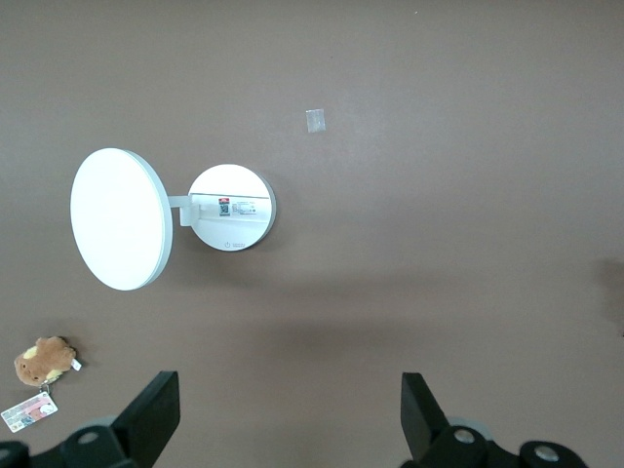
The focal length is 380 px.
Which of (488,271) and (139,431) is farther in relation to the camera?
(488,271)

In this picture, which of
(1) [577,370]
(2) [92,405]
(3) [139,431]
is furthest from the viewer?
(2) [92,405]

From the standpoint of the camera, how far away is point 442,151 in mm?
514

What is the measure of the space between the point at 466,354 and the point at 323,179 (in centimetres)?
32.5

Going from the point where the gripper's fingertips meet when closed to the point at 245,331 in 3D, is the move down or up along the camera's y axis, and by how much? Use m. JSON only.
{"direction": "down", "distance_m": 0.076}

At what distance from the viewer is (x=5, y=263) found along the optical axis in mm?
577

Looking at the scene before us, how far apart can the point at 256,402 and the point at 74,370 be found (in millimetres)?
293

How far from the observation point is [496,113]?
504 millimetres

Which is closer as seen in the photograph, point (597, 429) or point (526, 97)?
point (526, 97)

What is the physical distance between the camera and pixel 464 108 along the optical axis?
19.93 inches

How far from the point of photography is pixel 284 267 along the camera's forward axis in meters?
0.547

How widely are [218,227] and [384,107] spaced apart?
27.8 cm

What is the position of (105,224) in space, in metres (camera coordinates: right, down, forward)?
(-0.172, -0.011, 0.309)

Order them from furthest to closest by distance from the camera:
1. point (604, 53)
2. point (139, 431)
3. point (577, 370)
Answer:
point (577, 370)
point (604, 53)
point (139, 431)

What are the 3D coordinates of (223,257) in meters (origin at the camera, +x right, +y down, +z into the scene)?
(-0.133, 0.029, 0.552)

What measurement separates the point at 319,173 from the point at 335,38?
181mm

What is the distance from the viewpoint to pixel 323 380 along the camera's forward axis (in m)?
0.562

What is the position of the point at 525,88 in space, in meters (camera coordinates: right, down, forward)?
(0.279, -0.199, 0.498)

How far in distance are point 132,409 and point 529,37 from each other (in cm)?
59.5

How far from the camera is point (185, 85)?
0.527m

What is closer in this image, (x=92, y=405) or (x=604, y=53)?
(x=604, y=53)

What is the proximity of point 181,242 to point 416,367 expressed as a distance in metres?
0.389

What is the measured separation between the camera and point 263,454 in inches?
22.92

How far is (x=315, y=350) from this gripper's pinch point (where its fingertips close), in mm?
407

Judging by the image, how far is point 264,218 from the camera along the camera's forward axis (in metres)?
0.512

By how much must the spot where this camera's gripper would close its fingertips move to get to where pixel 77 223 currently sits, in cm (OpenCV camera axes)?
(-19.5, -7.5, 15.9)

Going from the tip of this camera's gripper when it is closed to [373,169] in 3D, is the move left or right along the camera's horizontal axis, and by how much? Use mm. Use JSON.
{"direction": "right", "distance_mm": 92}
